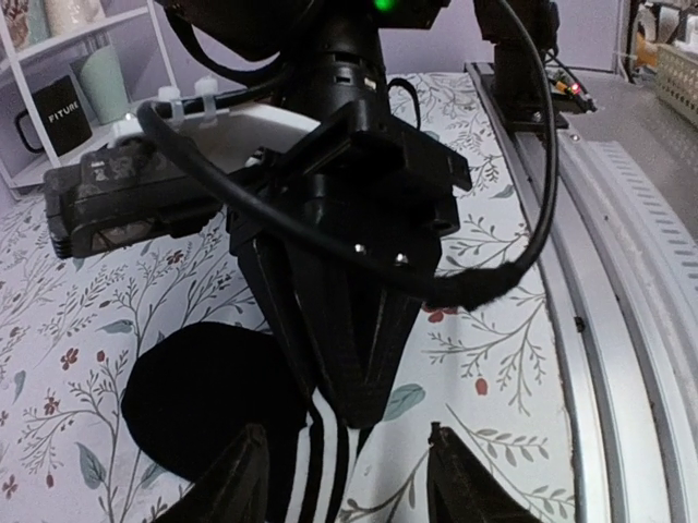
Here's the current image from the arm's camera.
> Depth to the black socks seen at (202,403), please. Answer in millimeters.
151 mm
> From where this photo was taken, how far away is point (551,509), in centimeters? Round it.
10 cm
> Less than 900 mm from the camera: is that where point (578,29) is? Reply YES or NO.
YES
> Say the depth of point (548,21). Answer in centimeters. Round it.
28 cm
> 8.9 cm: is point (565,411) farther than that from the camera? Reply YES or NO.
YES
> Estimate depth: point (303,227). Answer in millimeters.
65 mm
